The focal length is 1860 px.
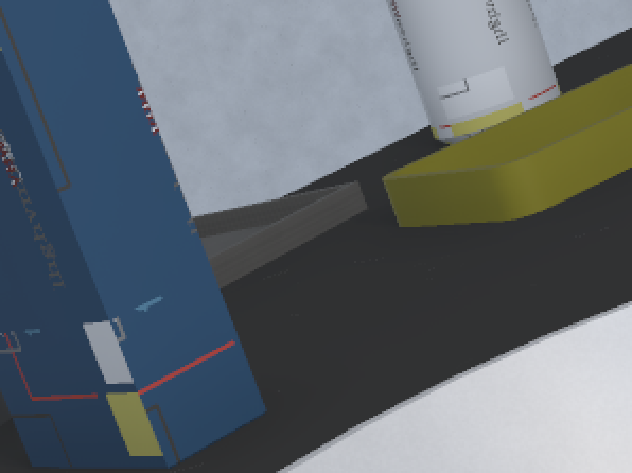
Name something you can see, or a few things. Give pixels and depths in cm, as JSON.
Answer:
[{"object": "box", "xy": [37, 155], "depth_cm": 52.3}, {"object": "tray", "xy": [597, 143], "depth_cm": 72.3}, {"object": "jar", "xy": [463, 15], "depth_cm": 93.2}]

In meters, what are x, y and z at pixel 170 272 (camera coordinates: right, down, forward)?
(-0.042, 0.011, 0.542)

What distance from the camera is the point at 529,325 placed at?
54.7 centimetres

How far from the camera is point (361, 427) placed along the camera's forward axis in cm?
33.1

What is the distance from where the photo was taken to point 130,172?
0.537m

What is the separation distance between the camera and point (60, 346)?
1.820ft

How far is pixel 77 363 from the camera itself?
0.551 meters

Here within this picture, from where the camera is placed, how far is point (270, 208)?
0.907 m

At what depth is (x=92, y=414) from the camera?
55.6cm

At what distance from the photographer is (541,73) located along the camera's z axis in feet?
3.116
